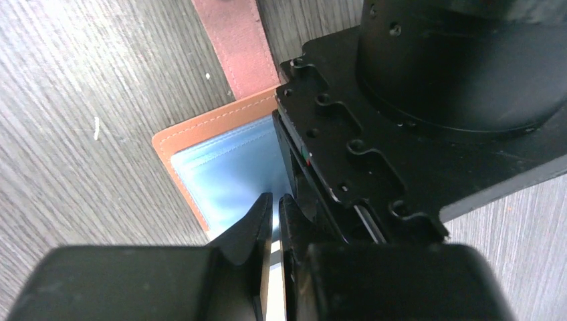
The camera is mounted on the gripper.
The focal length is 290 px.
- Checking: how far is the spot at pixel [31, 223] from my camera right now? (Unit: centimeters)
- 12.7 centimeters.
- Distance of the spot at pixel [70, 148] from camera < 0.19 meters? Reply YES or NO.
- YES.
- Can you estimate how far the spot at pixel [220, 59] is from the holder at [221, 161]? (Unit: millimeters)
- 45 millimeters.
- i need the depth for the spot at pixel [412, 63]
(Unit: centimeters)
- 6.6 centimeters.
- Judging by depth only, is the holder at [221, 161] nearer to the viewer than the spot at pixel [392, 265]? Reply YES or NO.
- NO.
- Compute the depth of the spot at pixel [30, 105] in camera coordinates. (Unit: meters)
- 0.109 meters.
